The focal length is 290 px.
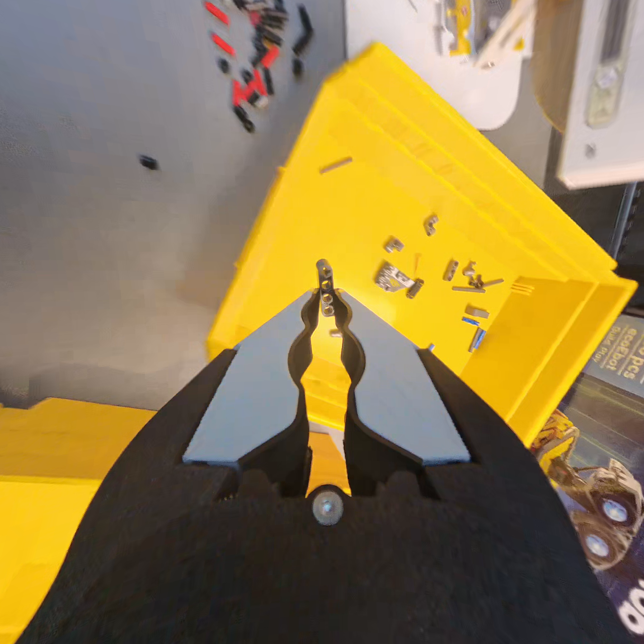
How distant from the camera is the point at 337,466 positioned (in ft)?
0.891

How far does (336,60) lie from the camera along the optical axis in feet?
0.766

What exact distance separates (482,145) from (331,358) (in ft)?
0.707

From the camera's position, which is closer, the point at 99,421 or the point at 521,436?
the point at 99,421

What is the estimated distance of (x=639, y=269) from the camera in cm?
129.3

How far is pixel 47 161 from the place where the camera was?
0.702ft

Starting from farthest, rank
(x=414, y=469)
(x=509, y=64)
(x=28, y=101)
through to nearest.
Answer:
(x=509, y=64) → (x=28, y=101) → (x=414, y=469)

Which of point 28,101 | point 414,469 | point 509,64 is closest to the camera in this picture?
point 414,469

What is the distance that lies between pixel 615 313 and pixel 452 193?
173 mm

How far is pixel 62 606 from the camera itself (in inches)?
1.77

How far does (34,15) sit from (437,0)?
0.286m

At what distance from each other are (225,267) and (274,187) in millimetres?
88

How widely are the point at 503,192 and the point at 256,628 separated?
10.05 inches

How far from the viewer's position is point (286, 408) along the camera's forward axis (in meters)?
0.075

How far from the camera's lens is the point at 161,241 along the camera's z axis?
0.244m

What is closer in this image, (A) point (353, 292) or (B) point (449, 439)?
(B) point (449, 439)

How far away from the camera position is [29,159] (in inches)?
8.32

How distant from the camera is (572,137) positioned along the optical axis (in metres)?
0.115

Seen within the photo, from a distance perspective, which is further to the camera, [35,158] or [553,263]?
[553,263]

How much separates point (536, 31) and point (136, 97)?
0.817 ft

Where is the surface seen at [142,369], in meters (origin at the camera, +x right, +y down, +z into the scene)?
(-0.164, 0.044, 0.269)

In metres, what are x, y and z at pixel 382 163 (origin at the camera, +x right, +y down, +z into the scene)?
(0.052, -0.134, 0.244)

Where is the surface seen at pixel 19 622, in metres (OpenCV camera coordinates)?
(-0.259, 0.258, 0.256)
